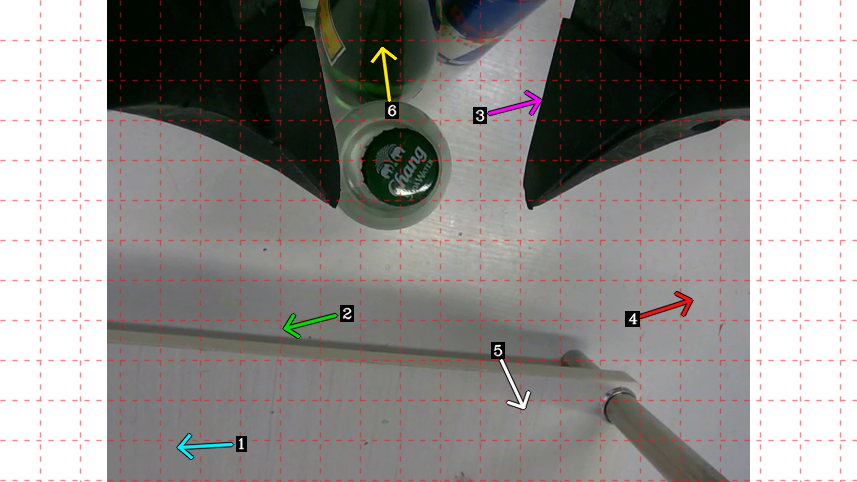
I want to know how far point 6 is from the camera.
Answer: roughly 167 mm
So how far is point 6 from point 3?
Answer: roughly 179 mm
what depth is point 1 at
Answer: roughly 248 mm
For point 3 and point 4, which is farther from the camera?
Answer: point 4
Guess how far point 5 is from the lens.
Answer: roughly 281 mm
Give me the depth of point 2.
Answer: roughly 308 mm
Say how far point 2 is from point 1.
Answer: roughly 99 mm
